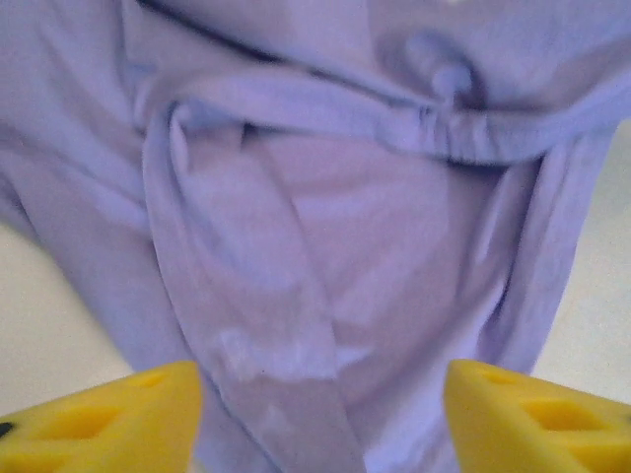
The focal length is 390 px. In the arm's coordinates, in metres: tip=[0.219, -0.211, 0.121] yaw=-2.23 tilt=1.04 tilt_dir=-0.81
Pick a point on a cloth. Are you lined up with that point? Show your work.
Cloth: pixel (320, 201)
Going straight down, the gripper lands at: (268, 429)
Error right in the image ≈ 0.026 m
Error up in the image ≈ 0.135 m
Image right, in the arm's axes = (cos(yaw), sin(yaw)) = (cos(-2.23), sin(-2.23)) = (-0.612, -0.790)
Image up, in the arm's axes = (-sin(yaw), cos(yaw)) = (0.790, -0.612)
Move = error right × image right + error up × image up = 0.026 × (-0.612, -0.790) + 0.135 × (0.790, -0.612) = (0.091, -0.103) m
New position = tip + move = (0.219, -0.211) + (0.091, -0.103) = (0.310, -0.314) m
Distance to move = √(0.091² + (-0.103)²) = 0.137 m
Lined up (within 0.02 m)? 0.137 ≥ 0.02, so no
